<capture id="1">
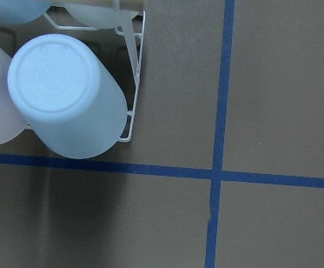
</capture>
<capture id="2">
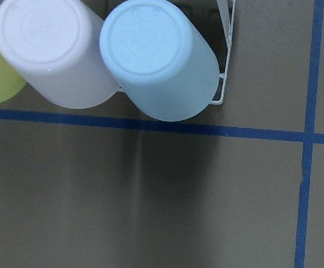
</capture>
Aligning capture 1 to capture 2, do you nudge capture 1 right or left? Right
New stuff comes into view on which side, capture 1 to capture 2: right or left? Left
